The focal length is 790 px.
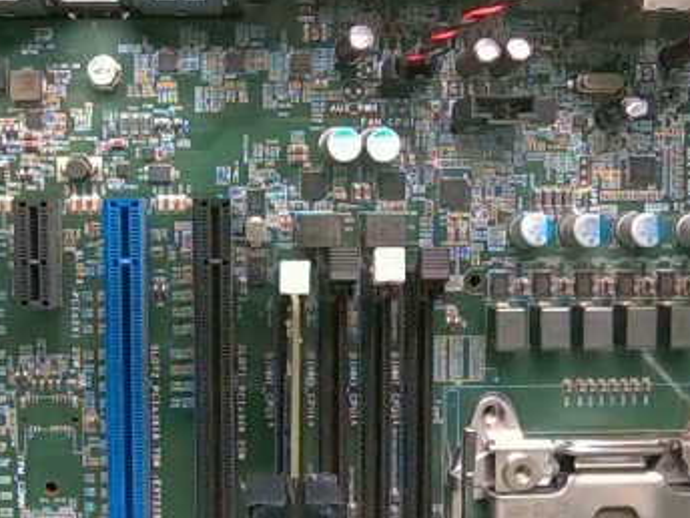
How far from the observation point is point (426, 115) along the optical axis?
0.194m

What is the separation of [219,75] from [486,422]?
0.350 feet

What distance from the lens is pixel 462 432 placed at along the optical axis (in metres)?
0.199

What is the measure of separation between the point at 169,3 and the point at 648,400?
15.0cm

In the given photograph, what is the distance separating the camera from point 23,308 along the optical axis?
0.181m

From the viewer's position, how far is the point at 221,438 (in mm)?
186

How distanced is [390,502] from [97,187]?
104mm

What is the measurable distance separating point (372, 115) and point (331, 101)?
10 mm

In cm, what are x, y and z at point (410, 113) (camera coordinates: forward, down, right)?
(19.3, -3.5, 1.5)

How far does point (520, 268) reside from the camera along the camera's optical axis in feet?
0.655

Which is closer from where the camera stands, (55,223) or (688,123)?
(55,223)

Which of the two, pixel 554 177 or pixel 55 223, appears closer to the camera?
pixel 55 223

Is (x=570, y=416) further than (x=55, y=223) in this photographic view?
Yes

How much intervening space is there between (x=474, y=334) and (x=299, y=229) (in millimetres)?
50

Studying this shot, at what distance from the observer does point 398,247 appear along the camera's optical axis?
7.48 inches

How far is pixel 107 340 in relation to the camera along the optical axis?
0.179m

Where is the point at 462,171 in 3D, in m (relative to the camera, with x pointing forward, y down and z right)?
(0.196, -0.021, 0.028)

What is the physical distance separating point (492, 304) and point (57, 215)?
0.106 metres

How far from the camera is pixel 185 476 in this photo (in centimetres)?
19.0

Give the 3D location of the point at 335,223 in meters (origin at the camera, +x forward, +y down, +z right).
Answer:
(0.188, -0.008, -0.003)

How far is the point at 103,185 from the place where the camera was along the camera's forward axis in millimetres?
183
